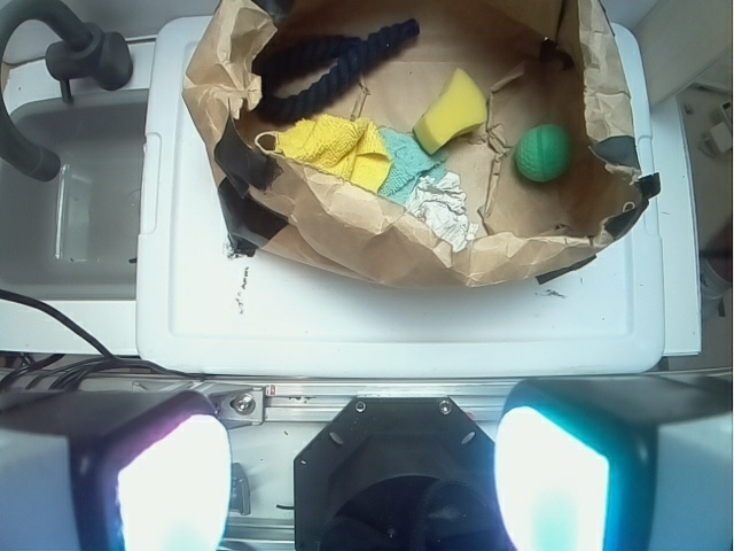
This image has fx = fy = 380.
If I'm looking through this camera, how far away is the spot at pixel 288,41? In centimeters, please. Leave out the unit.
28.7
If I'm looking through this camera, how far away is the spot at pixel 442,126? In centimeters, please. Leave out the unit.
26.7
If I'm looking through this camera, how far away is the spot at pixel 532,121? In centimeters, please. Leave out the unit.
28.7
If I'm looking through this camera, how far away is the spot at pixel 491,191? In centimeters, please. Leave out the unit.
28.3
